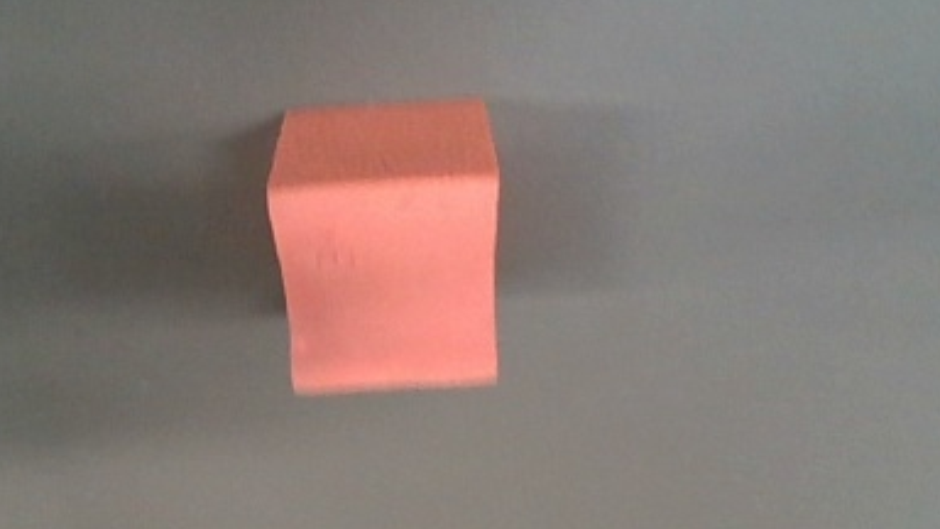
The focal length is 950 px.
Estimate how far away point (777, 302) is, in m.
0.320
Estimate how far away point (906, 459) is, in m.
0.356
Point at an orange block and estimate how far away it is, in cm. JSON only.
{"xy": [380, 189], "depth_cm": 23.2}
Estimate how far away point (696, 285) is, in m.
0.316
